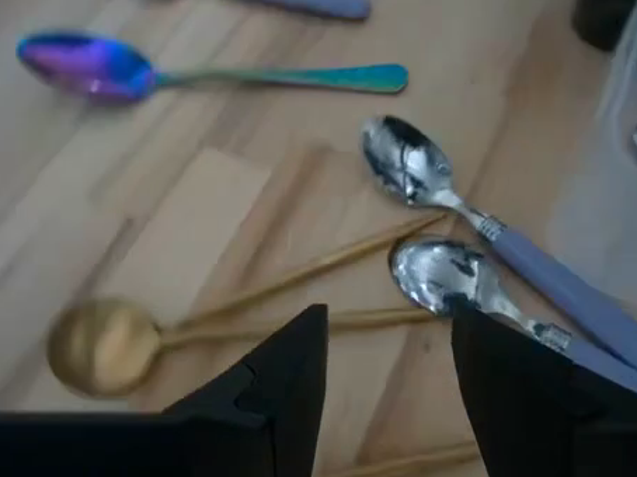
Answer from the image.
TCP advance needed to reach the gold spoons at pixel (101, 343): 5.9 cm.
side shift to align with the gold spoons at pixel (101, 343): 11.1 cm to the left.
